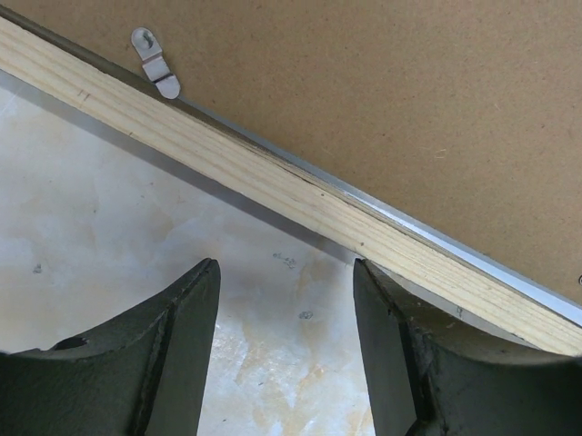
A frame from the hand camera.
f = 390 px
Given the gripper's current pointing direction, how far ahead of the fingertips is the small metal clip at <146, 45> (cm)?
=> 5.1 centimeters.
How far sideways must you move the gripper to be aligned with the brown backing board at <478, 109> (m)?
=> 0.072 meters to the right.
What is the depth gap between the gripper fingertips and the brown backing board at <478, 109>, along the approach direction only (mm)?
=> 44 millimeters.
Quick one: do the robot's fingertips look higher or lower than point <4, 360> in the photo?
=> Higher.
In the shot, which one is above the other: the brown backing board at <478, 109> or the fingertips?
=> The brown backing board at <478, 109>.
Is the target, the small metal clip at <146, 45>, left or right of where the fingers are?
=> Left.
